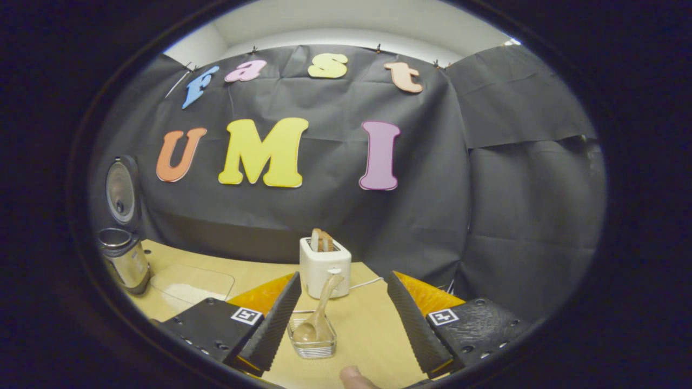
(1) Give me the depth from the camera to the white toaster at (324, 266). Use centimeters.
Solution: 42.3 cm
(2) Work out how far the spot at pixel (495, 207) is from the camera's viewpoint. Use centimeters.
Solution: 50.5 cm
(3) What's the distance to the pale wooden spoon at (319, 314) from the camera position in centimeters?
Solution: 28.1 cm
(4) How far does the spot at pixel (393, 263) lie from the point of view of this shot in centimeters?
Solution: 70.5 cm
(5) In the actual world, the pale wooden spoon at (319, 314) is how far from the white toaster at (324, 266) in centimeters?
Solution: 15.5 cm
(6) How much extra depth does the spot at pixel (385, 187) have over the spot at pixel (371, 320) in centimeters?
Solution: 29.4 cm
